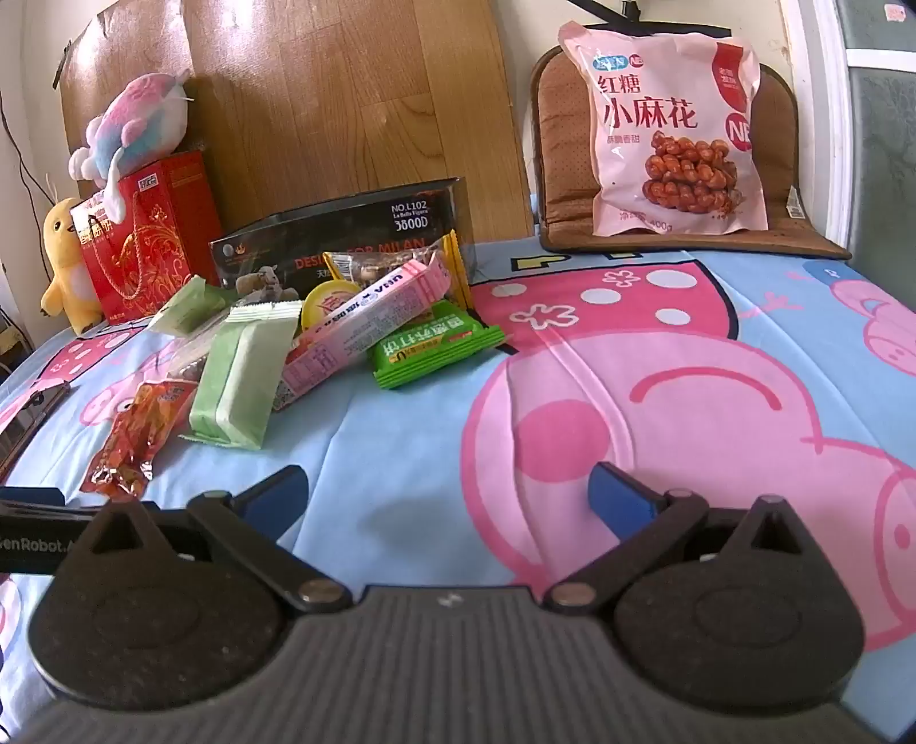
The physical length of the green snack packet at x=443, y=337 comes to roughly 6.1 cm.
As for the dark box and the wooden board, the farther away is the wooden board.
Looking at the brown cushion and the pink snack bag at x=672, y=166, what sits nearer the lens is the pink snack bag.
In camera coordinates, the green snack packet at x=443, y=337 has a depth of 22.8 cm.
